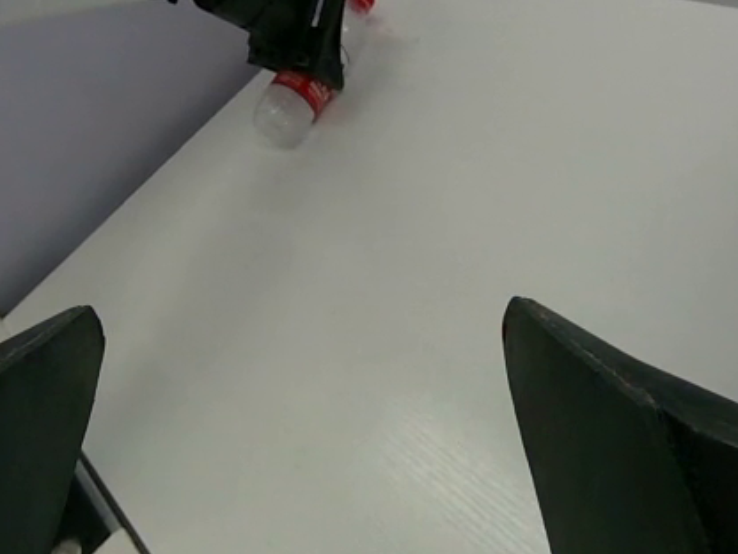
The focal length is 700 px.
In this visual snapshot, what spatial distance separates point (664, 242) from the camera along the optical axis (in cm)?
53.8

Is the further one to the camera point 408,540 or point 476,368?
point 476,368

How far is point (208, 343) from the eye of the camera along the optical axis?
0.651m

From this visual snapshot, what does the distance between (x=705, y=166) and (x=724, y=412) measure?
53.2 centimetres

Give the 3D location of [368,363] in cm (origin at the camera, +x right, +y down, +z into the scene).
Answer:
(-0.1, 6.9, 57.4)

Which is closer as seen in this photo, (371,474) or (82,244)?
(371,474)

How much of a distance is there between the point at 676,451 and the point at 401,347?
494 mm

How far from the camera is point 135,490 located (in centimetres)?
58.8

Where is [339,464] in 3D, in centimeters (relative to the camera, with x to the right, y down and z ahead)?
(-2.2, 13.9, 53.5)

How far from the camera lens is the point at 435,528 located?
48.3 centimetres

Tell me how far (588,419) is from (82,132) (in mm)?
802

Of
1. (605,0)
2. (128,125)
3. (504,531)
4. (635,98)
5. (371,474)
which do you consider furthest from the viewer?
(128,125)

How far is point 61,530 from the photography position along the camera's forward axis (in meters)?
0.592

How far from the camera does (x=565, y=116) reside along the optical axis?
0.646 metres

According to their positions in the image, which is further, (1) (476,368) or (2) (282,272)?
(2) (282,272)

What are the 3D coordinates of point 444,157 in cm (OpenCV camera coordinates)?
(7.2, -11.5, 67.3)

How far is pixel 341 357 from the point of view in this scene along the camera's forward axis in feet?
1.927

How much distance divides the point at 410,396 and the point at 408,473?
0.193 feet

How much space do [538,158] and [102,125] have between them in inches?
19.91

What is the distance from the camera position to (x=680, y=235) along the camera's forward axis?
21.12 inches

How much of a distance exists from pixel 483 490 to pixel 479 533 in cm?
2.7

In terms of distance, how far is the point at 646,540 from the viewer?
3.46 inches

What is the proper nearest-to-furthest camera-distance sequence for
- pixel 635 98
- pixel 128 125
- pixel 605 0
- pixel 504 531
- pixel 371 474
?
1. pixel 504 531
2. pixel 371 474
3. pixel 635 98
4. pixel 605 0
5. pixel 128 125
